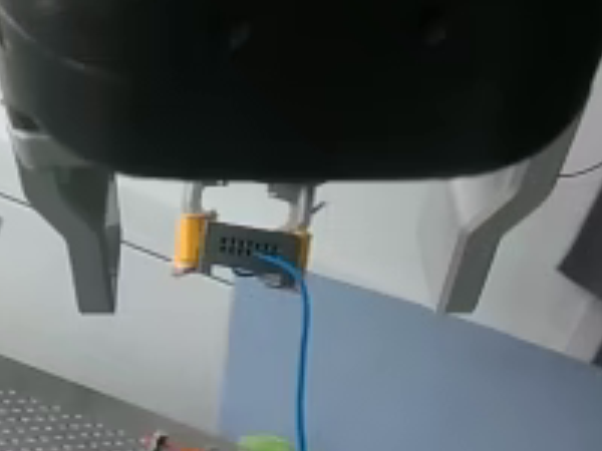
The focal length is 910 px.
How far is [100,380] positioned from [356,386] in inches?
16.02

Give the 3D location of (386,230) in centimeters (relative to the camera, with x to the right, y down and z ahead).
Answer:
(13.9, 0.8, 151.7)

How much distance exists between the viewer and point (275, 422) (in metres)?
0.983

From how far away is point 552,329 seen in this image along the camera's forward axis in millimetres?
1562

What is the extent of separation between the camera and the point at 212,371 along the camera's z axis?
1318 millimetres

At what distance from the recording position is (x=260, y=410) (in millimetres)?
990

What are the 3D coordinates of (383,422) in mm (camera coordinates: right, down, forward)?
(95, 229, 1070)

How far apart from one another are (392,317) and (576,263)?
0.362 meters

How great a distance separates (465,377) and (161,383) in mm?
427

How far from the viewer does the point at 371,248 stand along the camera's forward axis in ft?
4.992

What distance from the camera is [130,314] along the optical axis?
1289mm

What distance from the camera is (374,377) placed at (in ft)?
3.768

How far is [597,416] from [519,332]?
311mm

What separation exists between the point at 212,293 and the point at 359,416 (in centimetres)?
32.7

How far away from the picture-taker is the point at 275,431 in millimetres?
968

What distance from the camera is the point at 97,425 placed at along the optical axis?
2.539 feet

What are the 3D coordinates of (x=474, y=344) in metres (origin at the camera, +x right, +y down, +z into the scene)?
(0.242, 0.168, 1.316)
